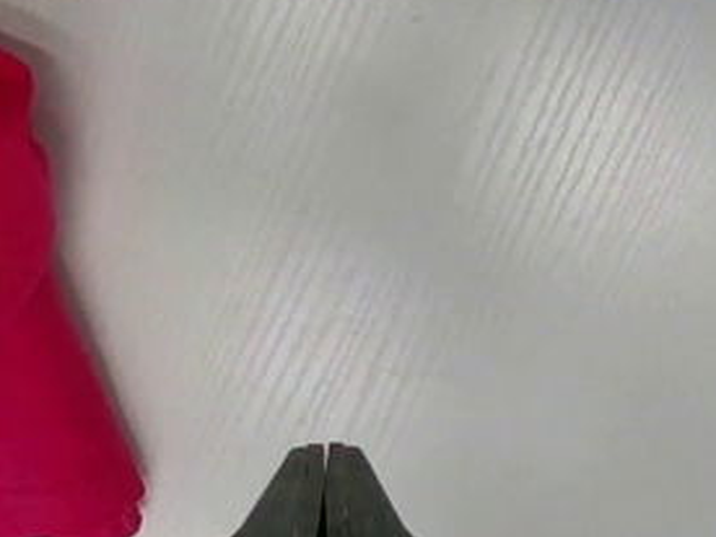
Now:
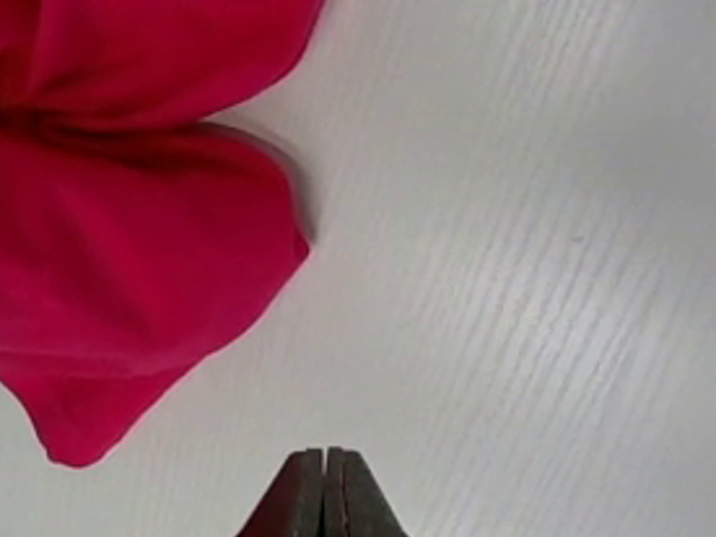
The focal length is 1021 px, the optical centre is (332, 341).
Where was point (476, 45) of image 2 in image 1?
out of view
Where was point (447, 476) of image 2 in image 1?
[274, 284]
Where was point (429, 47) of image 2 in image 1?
out of view
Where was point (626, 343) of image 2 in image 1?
[466, 124]
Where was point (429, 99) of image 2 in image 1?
out of view
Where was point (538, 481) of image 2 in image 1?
[370, 283]
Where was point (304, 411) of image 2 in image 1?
[116, 216]
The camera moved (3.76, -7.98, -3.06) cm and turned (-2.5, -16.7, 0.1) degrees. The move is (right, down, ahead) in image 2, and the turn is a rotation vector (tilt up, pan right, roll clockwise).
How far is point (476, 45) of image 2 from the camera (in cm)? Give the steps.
Same point in image 1: out of view, so can't triangulate
Depth: about 29.5 cm
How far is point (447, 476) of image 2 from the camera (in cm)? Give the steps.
Same point in image 1: (274, 284)
Lens distortion: small
Corrected for the turn = (274, 284) rotated by (2.5, 16.7, -0.1) degrees = (576, 237)
Shift in y = 237 - 476 = -239 px
Pixels from centre = 237 - 341 = -104 px
Depth = (focal length * move down - pixels from centre * move ahead) / shift = (1021 * (-7.98) - (-104) * (-3.06)) / (-239) = (-8147.58 - 318.24) / (-239) = -8465.82 / (-239) = 35.4 cm
